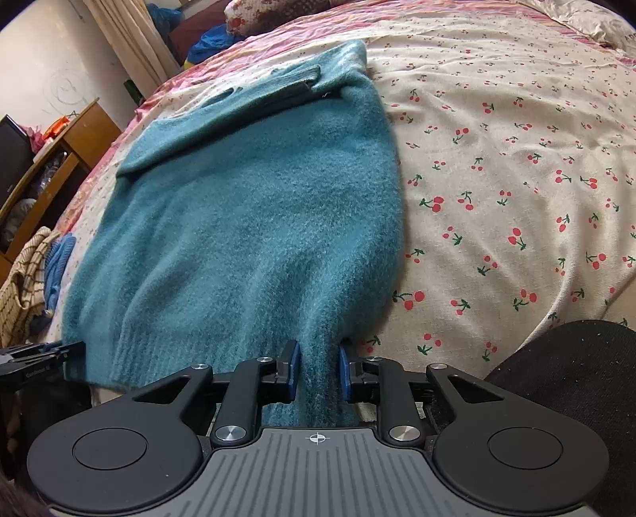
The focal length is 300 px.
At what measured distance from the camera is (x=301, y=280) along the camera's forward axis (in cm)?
18.7

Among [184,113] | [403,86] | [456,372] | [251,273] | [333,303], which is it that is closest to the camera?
[456,372]

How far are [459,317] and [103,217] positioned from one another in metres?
0.484

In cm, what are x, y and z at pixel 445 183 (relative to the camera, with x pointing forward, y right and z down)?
(20.8, 9.8, -7.1)

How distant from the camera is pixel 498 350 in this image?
15.5 cm

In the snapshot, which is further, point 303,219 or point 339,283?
point 303,219

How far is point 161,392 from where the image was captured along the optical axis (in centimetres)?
7.3

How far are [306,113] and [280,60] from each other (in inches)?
15.43

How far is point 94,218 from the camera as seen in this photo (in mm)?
451

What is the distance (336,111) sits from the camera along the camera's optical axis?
0.906 feet

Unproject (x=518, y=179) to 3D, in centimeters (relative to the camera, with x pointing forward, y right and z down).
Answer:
(18.4, 15.5, -7.4)

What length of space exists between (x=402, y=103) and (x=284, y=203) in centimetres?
17.9

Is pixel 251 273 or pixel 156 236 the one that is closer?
pixel 251 273

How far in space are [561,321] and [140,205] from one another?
45.9cm

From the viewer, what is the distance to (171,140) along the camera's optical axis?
0.358 meters

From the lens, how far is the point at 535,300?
155 mm

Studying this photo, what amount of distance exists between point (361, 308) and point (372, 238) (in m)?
0.046

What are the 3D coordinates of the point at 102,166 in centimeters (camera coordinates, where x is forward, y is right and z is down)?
(70.7, -68.3, -34.3)

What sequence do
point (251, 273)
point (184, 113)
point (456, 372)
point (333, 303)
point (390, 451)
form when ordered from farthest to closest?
1. point (184, 113)
2. point (251, 273)
3. point (333, 303)
4. point (456, 372)
5. point (390, 451)

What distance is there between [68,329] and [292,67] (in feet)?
1.715

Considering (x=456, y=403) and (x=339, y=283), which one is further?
(x=339, y=283)

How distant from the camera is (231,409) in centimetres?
6.6

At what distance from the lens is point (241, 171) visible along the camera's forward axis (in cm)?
29.0
